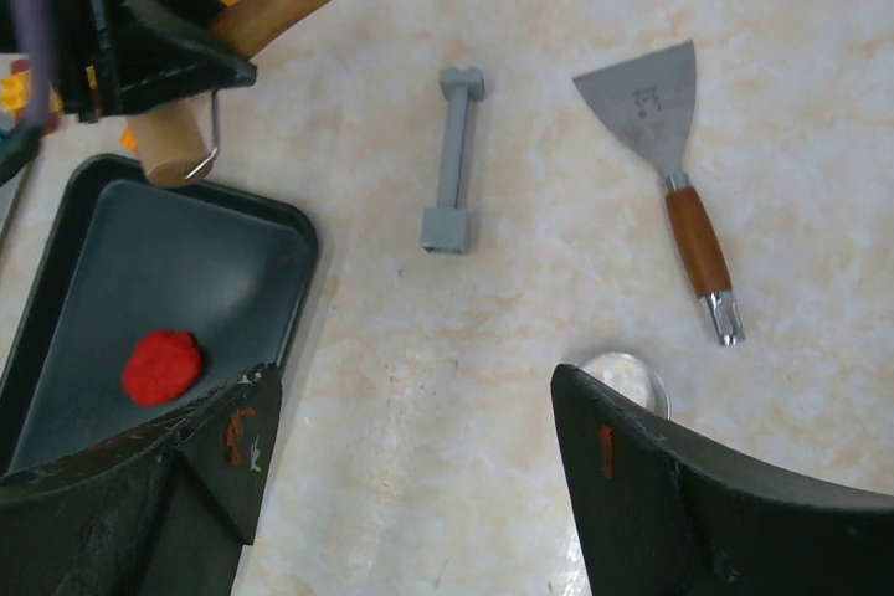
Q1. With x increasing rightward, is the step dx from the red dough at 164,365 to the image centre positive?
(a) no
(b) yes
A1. (b)

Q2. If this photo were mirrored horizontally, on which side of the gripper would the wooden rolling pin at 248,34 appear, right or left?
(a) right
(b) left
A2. (a)

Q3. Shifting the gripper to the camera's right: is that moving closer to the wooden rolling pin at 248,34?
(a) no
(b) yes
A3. (a)

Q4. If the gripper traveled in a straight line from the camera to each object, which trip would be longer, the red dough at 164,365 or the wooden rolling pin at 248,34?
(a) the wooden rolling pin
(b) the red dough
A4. (b)

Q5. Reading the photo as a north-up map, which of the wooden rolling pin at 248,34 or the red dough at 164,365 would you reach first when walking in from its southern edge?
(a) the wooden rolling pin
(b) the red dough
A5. (b)

